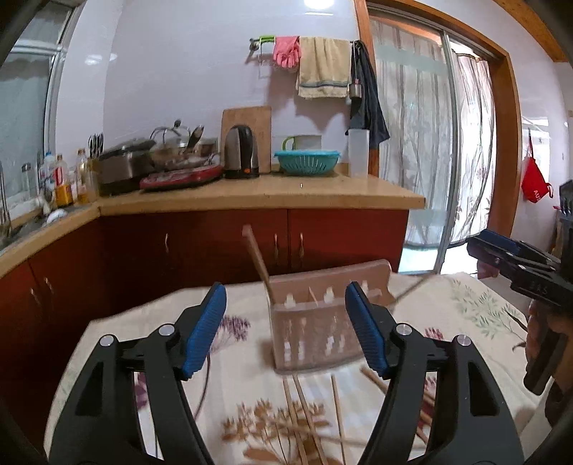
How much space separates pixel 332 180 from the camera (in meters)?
0.807

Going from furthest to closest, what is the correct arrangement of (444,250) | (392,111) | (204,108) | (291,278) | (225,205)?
(444,250)
(392,111)
(204,108)
(225,205)
(291,278)

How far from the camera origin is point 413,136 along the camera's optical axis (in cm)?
120.3

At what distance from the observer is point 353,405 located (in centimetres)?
22.0

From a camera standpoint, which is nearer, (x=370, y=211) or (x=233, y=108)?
(x=370, y=211)

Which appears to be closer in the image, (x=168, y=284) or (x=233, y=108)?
(x=168, y=284)

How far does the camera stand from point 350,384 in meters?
0.255

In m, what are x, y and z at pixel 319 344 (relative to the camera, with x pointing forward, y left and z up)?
(0.261, -0.044, -0.149)

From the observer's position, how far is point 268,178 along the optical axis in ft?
2.817

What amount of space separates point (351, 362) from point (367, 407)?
8.8cm

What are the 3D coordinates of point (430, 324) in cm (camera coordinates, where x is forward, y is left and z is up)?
(34.3, -28.8, -18.8)

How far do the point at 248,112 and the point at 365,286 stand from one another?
101.1 centimetres

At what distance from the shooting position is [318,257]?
0.656m

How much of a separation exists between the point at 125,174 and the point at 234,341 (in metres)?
0.847

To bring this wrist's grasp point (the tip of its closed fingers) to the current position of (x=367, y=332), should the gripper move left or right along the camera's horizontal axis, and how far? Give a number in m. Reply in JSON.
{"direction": "right", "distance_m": 0.036}

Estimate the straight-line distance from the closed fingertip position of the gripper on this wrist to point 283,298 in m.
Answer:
0.161

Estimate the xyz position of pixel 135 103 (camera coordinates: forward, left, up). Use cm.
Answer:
(96.4, 94.5, 79.6)

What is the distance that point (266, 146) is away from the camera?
1.011 m

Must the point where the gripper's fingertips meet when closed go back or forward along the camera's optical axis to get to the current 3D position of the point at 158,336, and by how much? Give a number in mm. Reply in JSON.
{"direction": "back", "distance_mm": 60}

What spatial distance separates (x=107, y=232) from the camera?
2.128 ft

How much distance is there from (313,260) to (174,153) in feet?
2.070

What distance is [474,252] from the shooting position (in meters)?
0.159

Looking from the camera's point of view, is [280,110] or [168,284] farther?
[280,110]

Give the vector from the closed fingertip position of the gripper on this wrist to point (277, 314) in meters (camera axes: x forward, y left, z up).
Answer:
(0.099, 0.010, -0.057)

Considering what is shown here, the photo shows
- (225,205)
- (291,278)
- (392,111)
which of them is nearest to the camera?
(291,278)

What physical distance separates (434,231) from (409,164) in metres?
0.542

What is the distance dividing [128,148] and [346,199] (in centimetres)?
90.5
